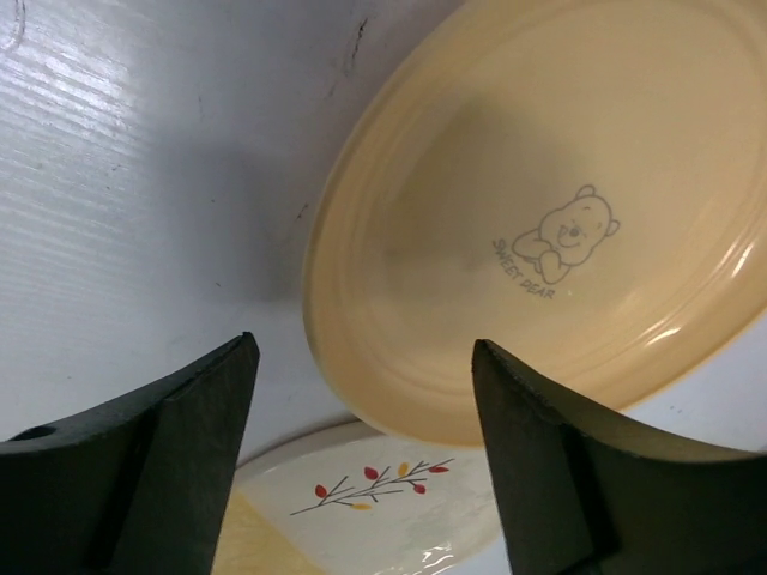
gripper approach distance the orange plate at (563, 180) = 0.05 meters
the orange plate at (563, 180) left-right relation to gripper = Right
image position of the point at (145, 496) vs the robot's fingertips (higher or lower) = Lower
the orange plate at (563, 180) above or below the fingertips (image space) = Above
